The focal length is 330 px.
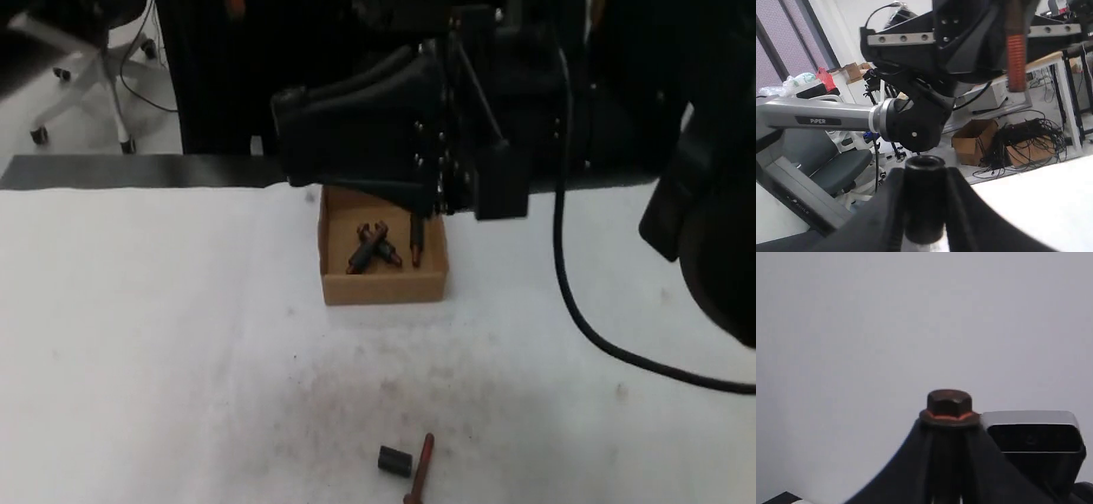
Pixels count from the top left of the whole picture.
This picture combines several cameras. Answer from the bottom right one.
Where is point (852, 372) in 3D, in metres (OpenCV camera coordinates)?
(-0.160, -0.012, 0.757)

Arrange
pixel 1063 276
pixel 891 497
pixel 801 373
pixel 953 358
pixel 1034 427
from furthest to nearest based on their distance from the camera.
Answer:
pixel 801 373
pixel 953 358
pixel 1063 276
pixel 1034 427
pixel 891 497

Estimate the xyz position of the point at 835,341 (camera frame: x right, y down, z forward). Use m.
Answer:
(-0.199, -0.083, 0.753)

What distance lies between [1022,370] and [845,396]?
1.300ft

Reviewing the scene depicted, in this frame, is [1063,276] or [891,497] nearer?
[891,497]

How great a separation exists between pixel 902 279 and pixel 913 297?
44mm

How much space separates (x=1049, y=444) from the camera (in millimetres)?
240

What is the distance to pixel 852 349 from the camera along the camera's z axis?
0.74 metres

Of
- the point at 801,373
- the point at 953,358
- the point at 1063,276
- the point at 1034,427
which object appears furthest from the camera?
the point at 801,373

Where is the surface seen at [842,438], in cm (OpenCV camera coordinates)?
(-18.9, 13.9, 80.1)

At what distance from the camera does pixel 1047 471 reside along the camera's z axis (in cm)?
25.0

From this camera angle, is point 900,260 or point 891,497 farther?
point 900,260

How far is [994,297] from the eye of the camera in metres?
0.64

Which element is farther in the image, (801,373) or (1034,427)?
(801,373)

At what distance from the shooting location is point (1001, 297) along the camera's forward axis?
633 millimetres

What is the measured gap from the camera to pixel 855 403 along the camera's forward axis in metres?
0.77

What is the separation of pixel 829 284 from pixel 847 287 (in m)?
0.04

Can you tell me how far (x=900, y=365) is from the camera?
0.72m

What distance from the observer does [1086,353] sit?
0.61m

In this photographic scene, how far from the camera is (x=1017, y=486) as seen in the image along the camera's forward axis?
0.08 meters

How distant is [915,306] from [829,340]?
0.22 meters

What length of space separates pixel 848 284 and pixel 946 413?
2.184ft

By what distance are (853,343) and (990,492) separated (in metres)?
0.70
